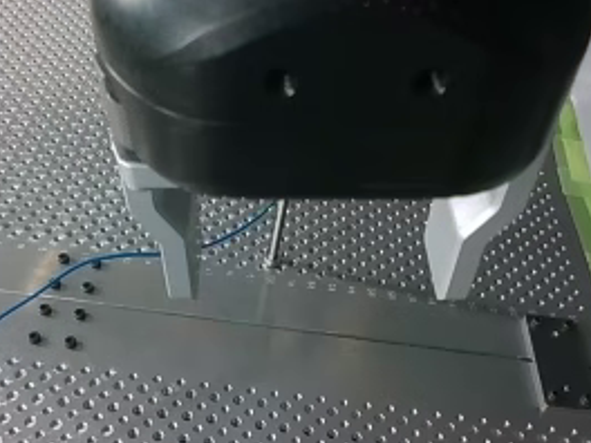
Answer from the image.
Is it more than 0.6m from the camera to the spot at pixel <88, 66>? Write 1 for yes and 0 for no. 1
Check whether the distance from the camera to the spot at pixel <531, 305> is below 1m. Write 1 for yes and 0 for no. 1
For this image, determine the depth of the spot at pixel <569, 184>. Around 0.828m
Can you tell if the spot at pixel <23, 1> is more than 2m away from the camera? Write 1 for yes and 0 for no. 0
1m: is the spot at pixel <227, 408> farther than that from the camera? Write 1 for yes and 0 for no. 0
Of the spot at pixel <43, 30> and the spot at pixel <408, 249>, which lies nearer to the camera? The spot at pixel <408, 249>
The spot at pixel <43, 30> from the spot at pixel <569, 184>, distance? Around 0.686m
